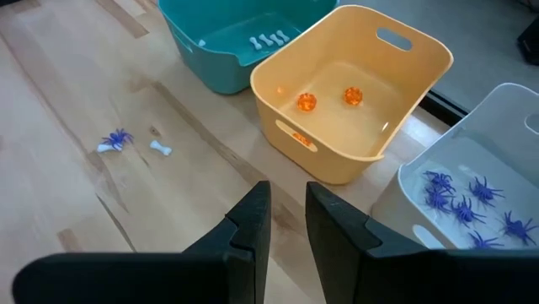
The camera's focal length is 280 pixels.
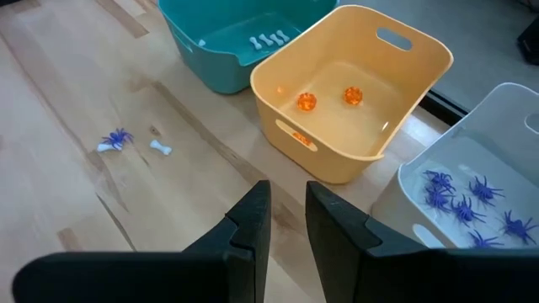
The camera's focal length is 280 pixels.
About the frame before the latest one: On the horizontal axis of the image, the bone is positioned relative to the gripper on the left.
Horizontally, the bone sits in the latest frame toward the left.
